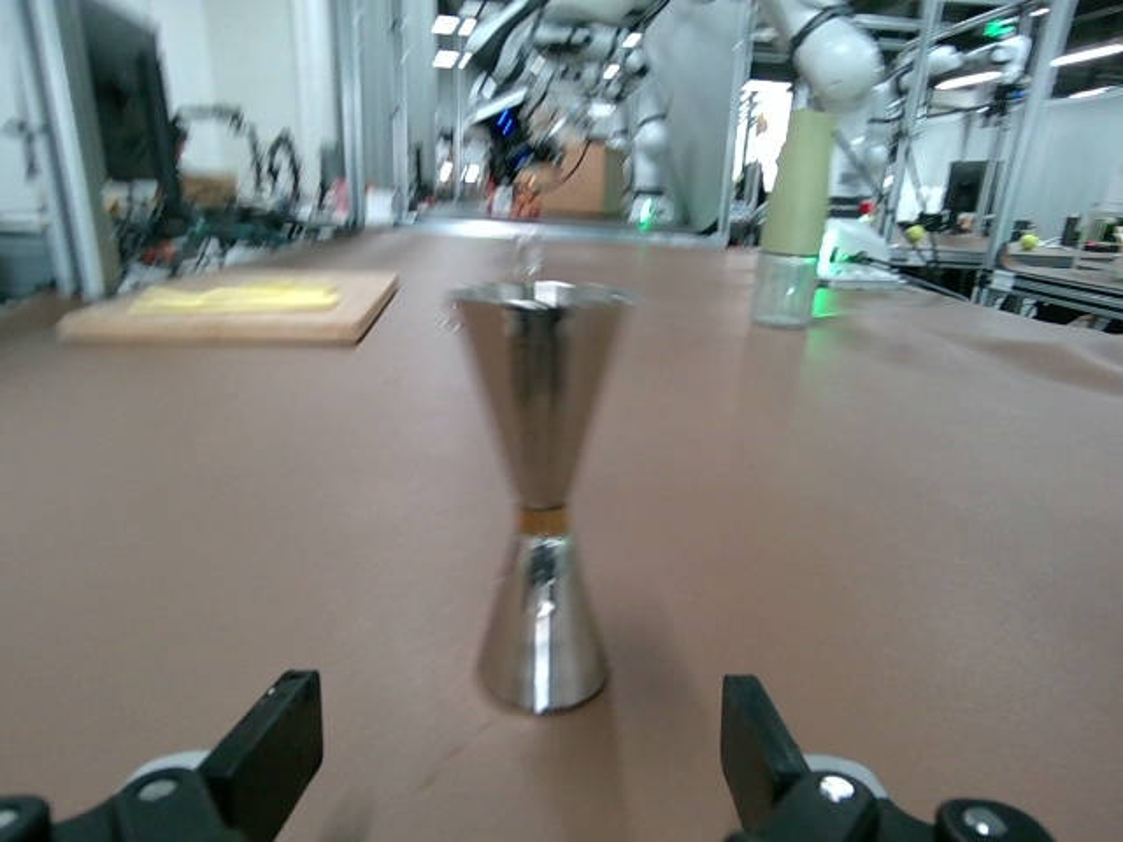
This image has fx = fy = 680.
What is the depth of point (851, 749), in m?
0.185
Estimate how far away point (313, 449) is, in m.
0.366
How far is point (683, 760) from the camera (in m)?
0.178
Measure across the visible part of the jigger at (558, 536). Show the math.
True span ≈ 12.0 cm
Edges: (539, 282), (571, 705)
Span in pixels = √((571 − 539)² + (705 − 282)²) = 424 px
